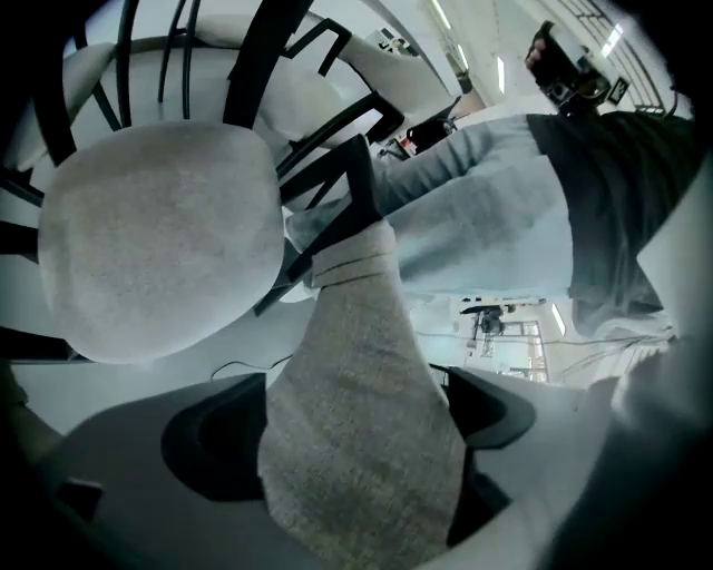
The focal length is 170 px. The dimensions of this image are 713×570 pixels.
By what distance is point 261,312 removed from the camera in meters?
0.603

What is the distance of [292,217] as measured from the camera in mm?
638

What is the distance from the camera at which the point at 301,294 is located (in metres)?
0.770

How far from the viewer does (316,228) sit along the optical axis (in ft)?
1.844

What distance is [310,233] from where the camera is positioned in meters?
0.586

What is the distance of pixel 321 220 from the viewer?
1.769 feet
